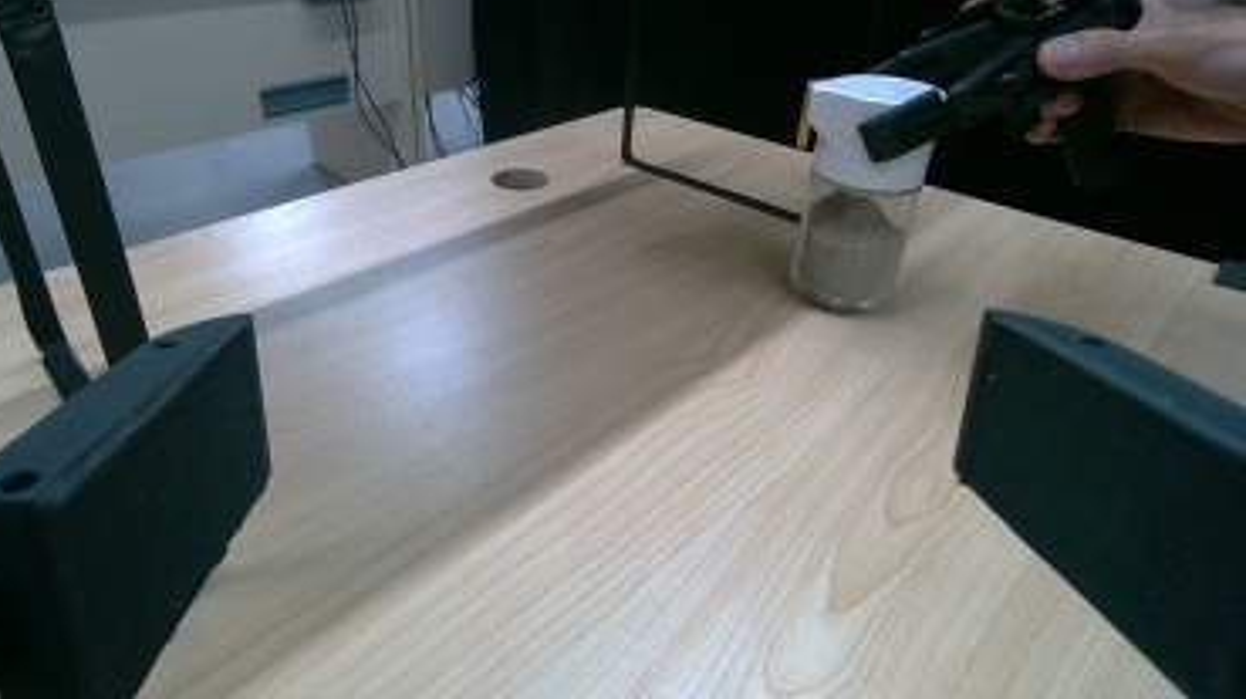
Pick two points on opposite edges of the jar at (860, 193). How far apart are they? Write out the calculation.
True size: about 7.5 cm
Edges: (807, 190), (921, 198)
Apparent size = sqrt((921 - 807)^2 + (198 - 190)^2) = 114 px
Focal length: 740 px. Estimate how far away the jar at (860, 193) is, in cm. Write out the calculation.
Distance = focal length * true size / apparent size = 740 * 7.5 / 114 = 48.7 cm
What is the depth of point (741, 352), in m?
0.478
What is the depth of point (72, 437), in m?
0.065
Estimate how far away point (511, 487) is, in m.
0.369
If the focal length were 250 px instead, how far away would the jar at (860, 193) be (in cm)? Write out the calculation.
Distance = focal length * true size / apparent size = 250 * 7.5 / 114 = 16.4 cm
